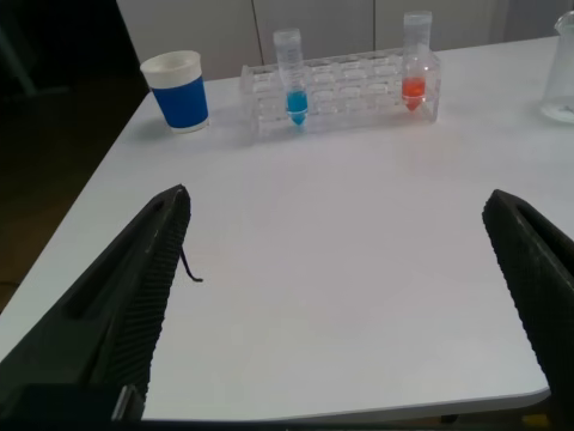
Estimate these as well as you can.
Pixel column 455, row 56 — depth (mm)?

621 mm.

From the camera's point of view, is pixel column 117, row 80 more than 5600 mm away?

No.

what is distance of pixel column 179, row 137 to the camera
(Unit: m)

0.535 m.

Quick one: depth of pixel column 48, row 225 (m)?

1.771 m.

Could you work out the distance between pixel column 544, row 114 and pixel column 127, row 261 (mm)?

523 mm.

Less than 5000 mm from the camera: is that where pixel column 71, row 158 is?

Yes.

